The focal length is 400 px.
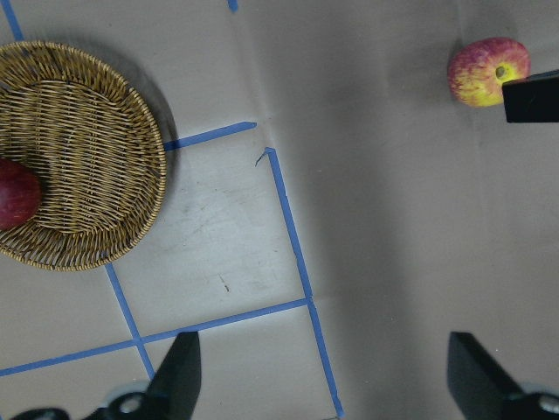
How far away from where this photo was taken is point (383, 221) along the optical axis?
1.641 feet

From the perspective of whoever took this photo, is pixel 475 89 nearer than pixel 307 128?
Yes

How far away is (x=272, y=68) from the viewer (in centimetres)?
45.5

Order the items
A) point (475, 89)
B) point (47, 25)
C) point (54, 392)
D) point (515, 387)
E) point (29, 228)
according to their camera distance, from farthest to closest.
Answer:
point (54, 392) → point (29, 228) → point (47, 25) → point (475, 89) → point (515, 387)

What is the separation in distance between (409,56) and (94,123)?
0.366m

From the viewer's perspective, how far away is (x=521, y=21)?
45.0 cm

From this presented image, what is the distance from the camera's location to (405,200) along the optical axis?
1.622 feet

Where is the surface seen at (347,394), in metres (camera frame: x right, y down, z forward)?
(0.088, 0.256, 0.559)

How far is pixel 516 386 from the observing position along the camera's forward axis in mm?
112

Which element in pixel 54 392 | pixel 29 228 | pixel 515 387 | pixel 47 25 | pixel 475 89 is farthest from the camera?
pixel 54 392

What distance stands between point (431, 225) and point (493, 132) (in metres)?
0.131

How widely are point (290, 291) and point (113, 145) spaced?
0.278m

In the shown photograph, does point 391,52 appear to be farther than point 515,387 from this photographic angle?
Yes

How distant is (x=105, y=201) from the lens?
485 millimetres

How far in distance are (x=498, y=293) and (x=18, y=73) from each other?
2.075 ft

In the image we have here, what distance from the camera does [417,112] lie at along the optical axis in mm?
470

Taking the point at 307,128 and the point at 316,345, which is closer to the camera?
the point at 307,128

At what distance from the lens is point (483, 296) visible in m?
0.527

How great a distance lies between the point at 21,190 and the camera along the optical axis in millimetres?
432

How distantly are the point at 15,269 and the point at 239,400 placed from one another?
33.9 centimetres

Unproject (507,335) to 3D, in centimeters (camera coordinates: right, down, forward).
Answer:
(30.0, 17.0, 54.1)

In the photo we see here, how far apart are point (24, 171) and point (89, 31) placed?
0.169m

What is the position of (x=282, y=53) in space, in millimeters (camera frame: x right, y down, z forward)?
(-1, -174, 452)
